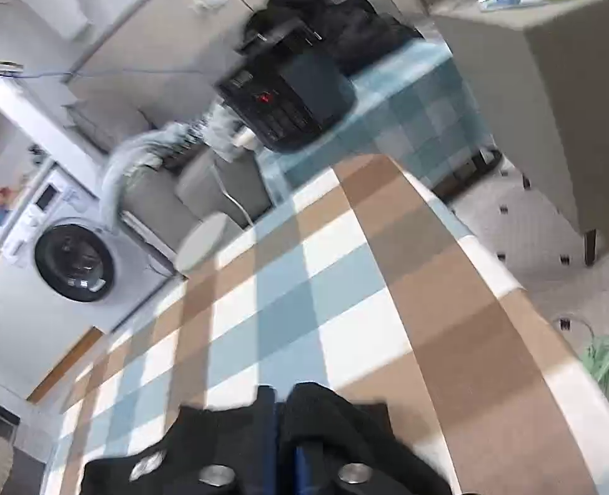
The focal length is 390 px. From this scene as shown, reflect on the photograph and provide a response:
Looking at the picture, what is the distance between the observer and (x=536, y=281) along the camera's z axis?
0.71 m

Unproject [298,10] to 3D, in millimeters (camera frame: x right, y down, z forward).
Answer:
(-8, -1201, 1701)

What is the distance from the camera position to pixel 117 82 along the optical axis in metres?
2.08

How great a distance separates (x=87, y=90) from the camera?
205.2cm

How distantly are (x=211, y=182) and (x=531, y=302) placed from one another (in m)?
1.52

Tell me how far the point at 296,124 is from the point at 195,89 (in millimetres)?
1587

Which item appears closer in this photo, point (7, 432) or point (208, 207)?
point (208, 207)

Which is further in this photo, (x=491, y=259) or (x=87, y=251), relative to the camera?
(x=87, y=251)

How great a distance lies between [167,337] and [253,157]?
1141 millimetres

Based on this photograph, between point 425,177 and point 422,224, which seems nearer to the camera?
point 422,224

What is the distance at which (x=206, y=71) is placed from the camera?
214.4cm

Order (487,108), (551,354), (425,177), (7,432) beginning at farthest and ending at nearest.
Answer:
1. (7,432)
2. (425,177)
3. (487,108)
4. (551,354)

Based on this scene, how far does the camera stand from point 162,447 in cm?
32.9

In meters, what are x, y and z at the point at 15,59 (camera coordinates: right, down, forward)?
(-1.618, -1.188, 1.607)

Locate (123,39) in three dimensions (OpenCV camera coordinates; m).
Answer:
(-1.074, -1.345, 1.981)

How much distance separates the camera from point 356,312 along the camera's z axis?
31.0 centimetres

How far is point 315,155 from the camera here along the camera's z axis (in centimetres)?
91.1

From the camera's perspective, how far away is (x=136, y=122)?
1963mm

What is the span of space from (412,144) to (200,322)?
27.67 inches

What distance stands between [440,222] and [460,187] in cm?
81.2

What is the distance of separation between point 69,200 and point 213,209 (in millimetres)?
847

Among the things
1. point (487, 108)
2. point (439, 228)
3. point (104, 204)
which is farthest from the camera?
point (104, 204)

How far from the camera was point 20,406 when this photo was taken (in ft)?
8.32
